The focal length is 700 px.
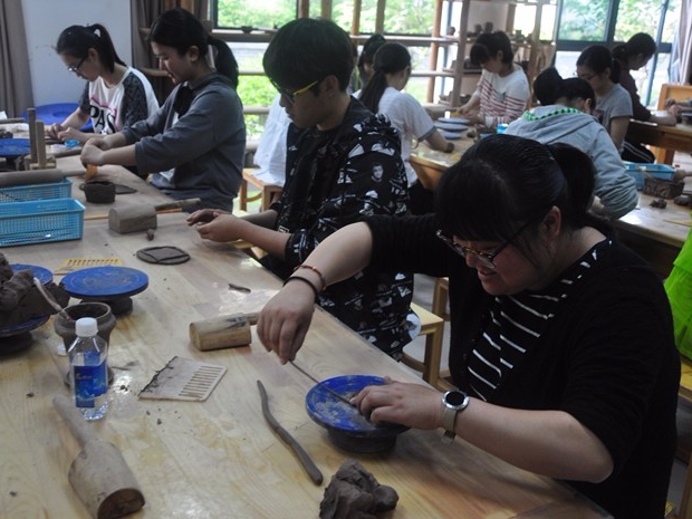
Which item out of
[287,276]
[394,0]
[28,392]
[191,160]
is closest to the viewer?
[28,392]

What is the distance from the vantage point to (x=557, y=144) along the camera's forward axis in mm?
1367

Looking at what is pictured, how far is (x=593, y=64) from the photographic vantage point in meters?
5.00

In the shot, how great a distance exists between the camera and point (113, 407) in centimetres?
136

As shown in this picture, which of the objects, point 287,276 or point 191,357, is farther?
point 287,276

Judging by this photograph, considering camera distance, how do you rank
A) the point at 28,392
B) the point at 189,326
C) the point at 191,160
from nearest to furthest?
1. the point at 28,392
2. the point at 189,326
3. the point at 191,160

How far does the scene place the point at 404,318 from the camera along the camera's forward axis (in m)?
2.16

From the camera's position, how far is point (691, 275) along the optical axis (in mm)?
2349

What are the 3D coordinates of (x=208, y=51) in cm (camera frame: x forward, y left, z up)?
(305, 60, 90)

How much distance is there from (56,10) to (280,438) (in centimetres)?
531

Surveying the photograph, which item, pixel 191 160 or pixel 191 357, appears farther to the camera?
pixel 191 160

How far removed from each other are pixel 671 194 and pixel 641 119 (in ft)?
9.30

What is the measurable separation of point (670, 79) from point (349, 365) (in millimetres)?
10252

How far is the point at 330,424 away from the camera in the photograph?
1230 millimetres

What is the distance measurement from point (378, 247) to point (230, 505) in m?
0.80

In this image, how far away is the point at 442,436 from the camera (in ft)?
4.22

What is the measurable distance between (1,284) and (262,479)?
78cm

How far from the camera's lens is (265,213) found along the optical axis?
2500 mm

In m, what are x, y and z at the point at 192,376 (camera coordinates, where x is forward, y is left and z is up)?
(1.47, 0.32, -0.25)

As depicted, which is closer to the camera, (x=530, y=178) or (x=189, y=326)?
(x=530, y=178)

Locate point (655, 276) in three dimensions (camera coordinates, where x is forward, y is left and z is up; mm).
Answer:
(1262, -555, -30)

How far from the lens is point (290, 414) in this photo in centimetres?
135

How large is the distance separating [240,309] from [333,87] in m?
0.69
